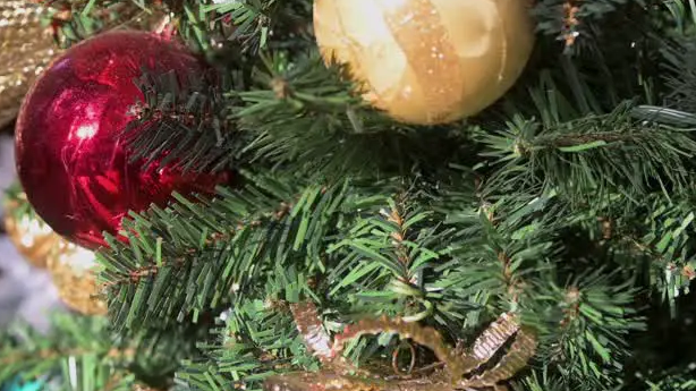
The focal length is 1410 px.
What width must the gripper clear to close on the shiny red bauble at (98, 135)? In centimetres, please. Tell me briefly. My estimate is 8.3 cm.
